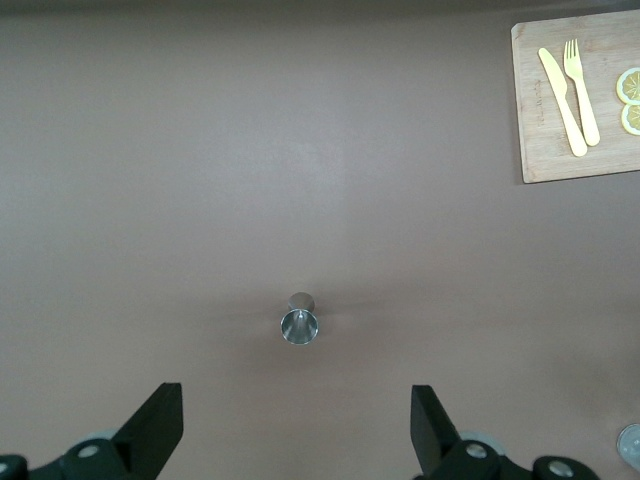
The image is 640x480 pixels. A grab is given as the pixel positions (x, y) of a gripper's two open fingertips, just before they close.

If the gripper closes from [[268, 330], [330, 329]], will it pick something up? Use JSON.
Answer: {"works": true}

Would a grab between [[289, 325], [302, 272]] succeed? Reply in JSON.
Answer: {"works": false, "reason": "finger_hits_object"}

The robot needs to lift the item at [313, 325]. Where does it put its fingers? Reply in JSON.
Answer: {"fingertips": [[275, 319], [323, 321]]}

